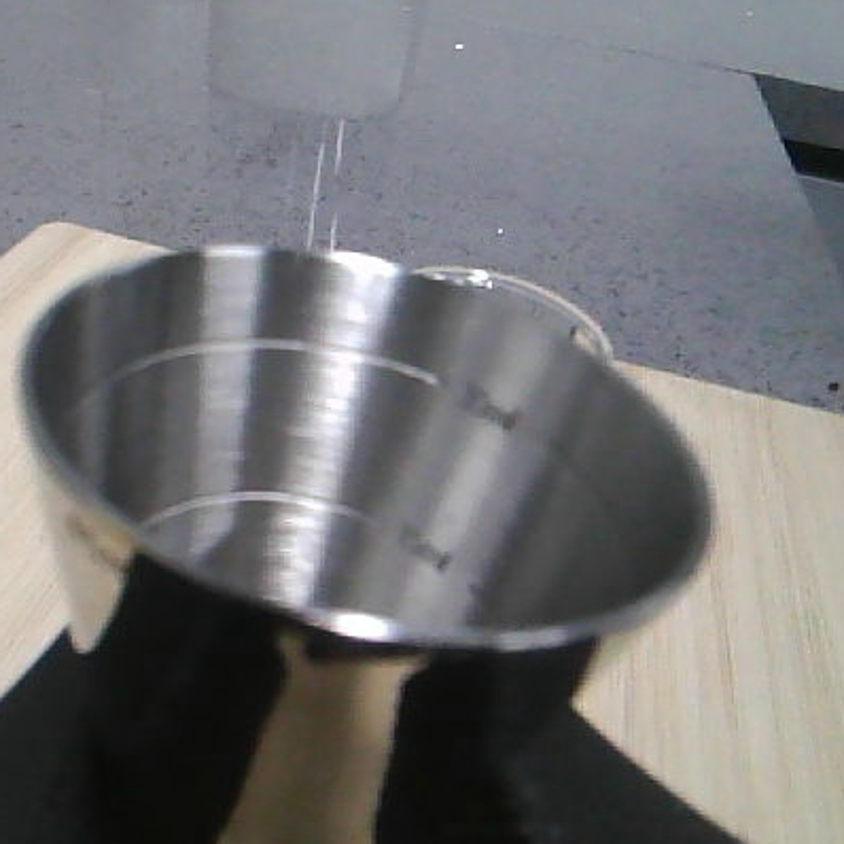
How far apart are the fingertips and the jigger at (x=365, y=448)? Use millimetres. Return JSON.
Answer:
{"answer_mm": 29}
